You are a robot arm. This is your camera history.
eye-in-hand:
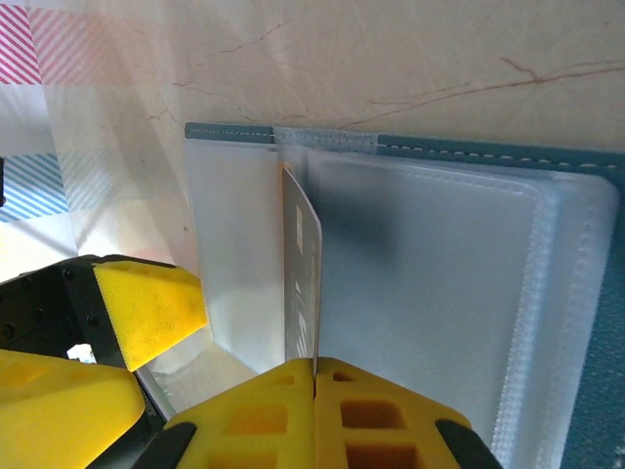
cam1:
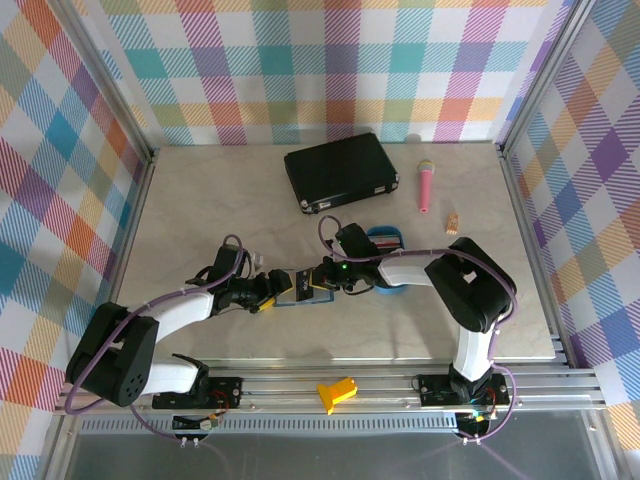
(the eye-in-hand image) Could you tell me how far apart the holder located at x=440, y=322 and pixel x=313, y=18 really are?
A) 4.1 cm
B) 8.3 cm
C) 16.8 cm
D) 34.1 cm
B
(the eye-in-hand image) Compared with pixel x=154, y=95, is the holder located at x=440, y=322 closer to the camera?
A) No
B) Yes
B
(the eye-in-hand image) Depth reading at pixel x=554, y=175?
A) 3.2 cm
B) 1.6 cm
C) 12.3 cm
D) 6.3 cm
D
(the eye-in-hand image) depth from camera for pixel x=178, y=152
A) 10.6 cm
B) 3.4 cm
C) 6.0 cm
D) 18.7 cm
D
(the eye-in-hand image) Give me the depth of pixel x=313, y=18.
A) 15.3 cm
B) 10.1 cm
B
